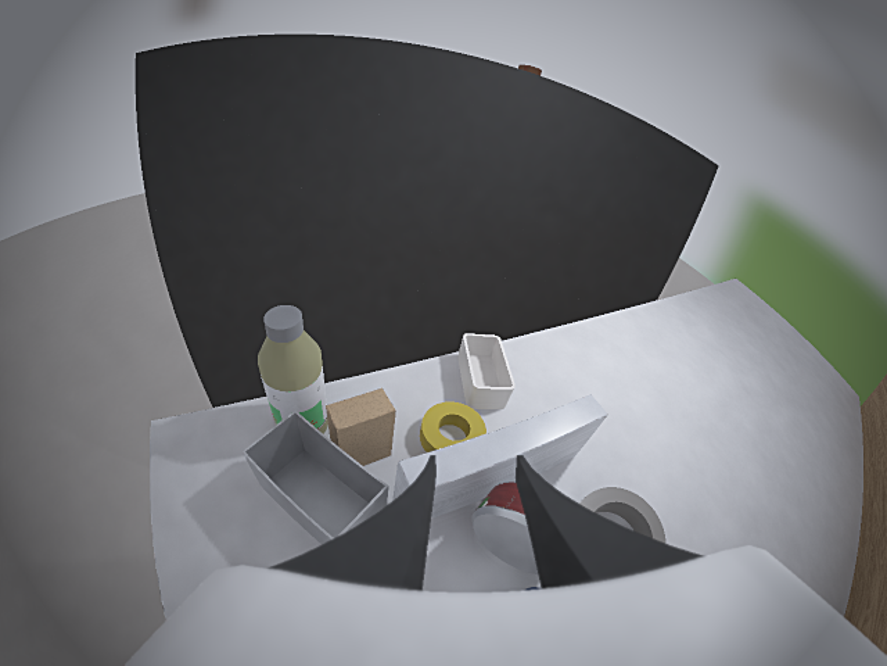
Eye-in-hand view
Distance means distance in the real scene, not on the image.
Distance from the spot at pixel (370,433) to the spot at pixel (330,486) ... 7 centimeters
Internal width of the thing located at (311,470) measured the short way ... 5 centimeters
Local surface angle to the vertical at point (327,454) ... 0°
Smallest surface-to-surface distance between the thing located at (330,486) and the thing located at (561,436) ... 1 centimeter
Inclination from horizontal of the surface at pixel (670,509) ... 0°
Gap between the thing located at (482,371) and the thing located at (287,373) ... 15 centimeters
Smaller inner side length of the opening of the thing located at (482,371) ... 4 centimeters
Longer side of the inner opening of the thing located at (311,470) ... 10 centimeters
